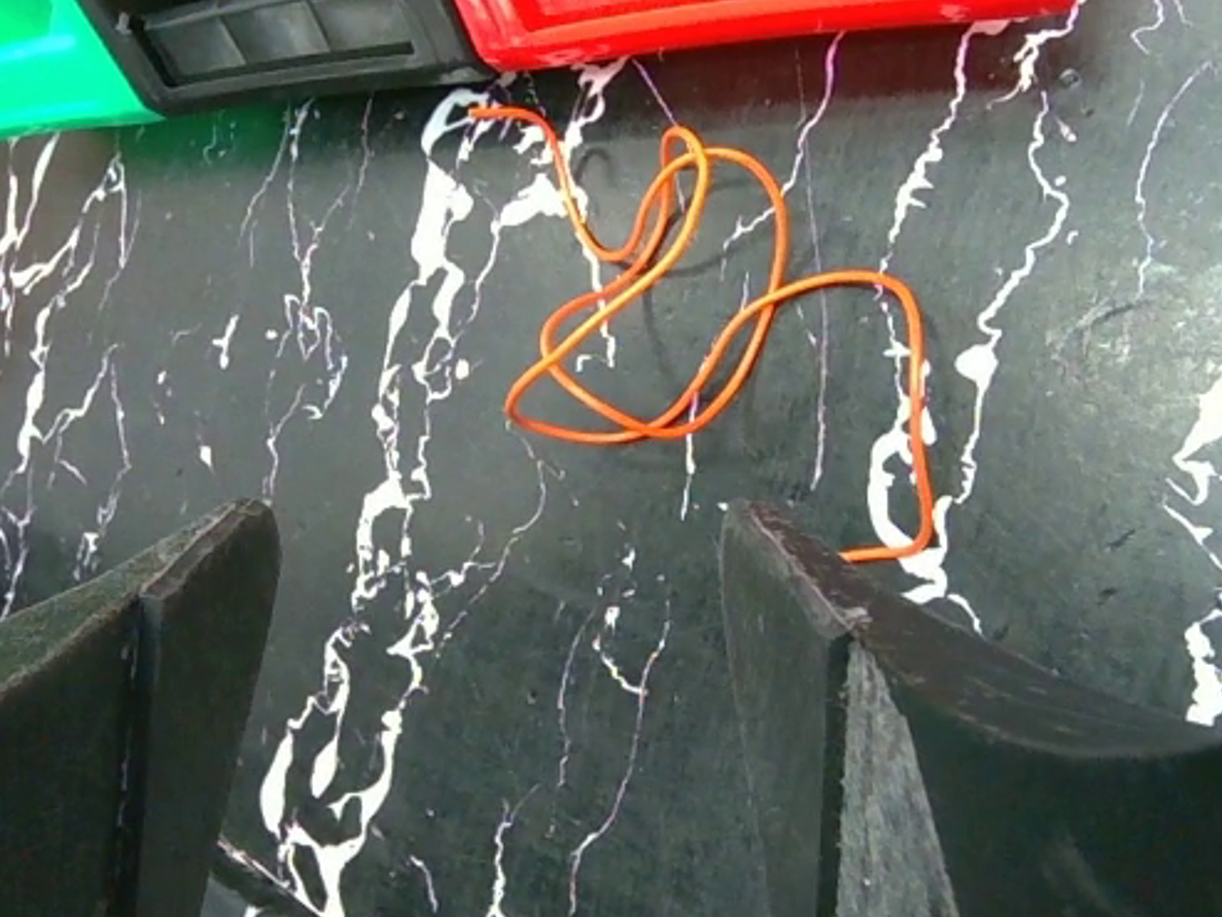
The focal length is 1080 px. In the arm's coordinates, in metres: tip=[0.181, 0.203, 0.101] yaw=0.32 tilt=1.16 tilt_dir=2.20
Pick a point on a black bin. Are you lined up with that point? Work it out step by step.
Black bin: at (345, 33)
Spot straight below the gripper: (756, 548)
Gap right in the image ≈ -0.081 m
Gap up in the image ≈ 0.124 m
Image right, in the arm's axes = (cos(yaw), sin(yaw)) = (cos(0.32), sin(0.32)) = (0.949, 0.315)
Image up, in the arm's axes = (-sin(yaw), cos(yaw)) = (-0.315, 0.949)
Move = gap right * image right + gap up * image up = -0.081 * (0.949, 0.315) + 0.124 * (-0.315, 0.949) = (-0.116, 0.092) m
Target = tip + move = (0.181, 0.203) + (-0.116, 0.092) = (0.065, 0.295) m
Distance to move = sqrt((-0.116)^2 + 0.092^2) = 0.148 m
Lined up (within 0.02 m)? 0.148 >= 0.02, so no
